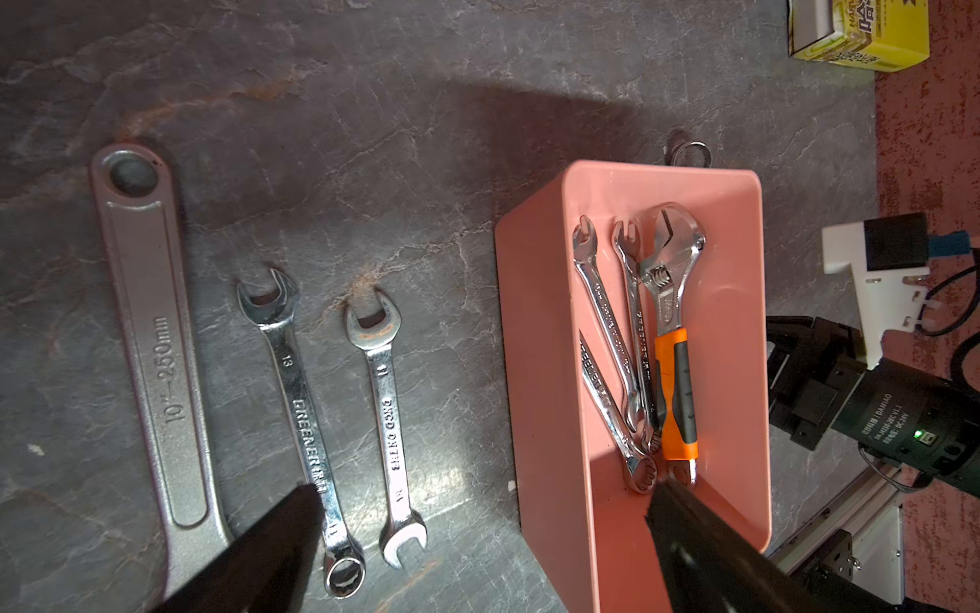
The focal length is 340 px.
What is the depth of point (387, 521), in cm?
20.3
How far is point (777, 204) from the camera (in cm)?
38.4
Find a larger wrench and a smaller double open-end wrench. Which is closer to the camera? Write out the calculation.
Larger wrench: pixel (130, 180), depth ≈ 15.0 cm
Smaller double open-end wrench: pixel (583, 237), depth ≈ 25.3 cm
Comparison: 15.0 < 25.3
Closer to the camera: larger wrench
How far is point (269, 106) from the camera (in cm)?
17.2
